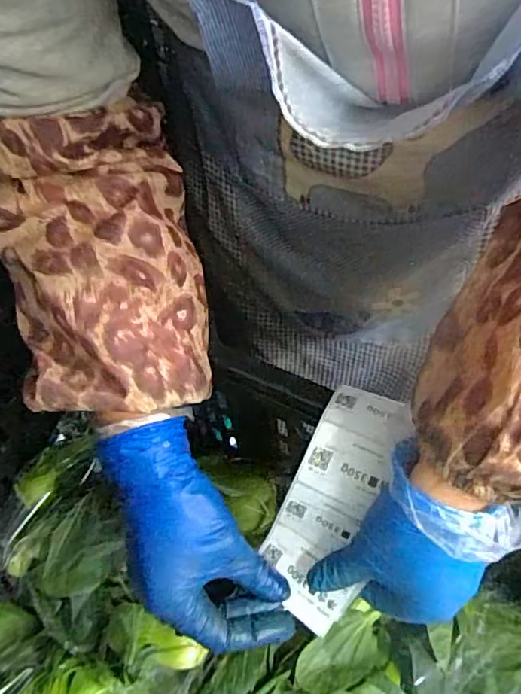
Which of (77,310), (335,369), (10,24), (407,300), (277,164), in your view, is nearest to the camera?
(10,24)

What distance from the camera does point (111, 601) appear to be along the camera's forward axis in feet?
1.269

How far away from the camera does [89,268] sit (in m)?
0.301

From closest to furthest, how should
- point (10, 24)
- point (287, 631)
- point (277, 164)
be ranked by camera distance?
1. point (10, 24)
2. point (287, 631)
3. point (277, 164)

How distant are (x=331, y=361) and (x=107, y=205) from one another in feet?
1.021

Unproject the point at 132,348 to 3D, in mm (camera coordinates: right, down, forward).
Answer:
(-69, 1, 300)

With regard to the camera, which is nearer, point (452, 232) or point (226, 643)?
point (226, 643)

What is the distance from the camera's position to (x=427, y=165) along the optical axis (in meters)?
0.314

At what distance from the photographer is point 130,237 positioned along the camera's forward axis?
1.004 ft

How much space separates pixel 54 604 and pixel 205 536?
0.160m

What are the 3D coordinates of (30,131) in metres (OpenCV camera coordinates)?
(-0.117, -0.109, 0.282)

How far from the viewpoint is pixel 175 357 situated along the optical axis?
12.35 inches

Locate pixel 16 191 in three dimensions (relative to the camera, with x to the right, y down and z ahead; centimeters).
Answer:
(-13.5, -8.6, 30.7)

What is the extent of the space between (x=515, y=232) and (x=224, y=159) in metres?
0.227

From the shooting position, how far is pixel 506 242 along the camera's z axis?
24.6 centimetres

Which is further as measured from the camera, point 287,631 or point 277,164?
point 277,164

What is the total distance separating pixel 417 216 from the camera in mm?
359

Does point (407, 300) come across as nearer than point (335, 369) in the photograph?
Yes

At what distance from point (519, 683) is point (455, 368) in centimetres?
27.2

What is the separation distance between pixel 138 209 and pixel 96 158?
3.4cm

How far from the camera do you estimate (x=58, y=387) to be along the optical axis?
29.9 cm

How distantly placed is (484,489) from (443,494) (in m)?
0.020

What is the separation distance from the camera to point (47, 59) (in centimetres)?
26.9
